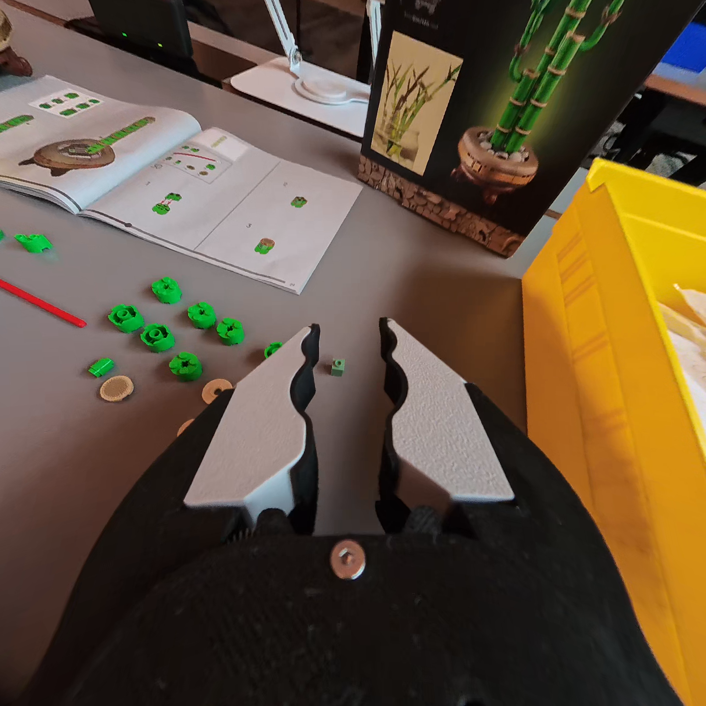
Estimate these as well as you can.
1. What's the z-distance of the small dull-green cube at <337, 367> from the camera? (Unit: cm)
Roughly 19.7 centimetres.
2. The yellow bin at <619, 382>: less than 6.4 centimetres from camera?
No.
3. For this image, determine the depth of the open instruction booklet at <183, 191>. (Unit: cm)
Roughly 27.3 centimetres.
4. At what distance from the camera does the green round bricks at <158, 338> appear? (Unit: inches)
Roughly 7.4 inches.
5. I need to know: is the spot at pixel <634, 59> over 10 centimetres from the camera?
Yes.
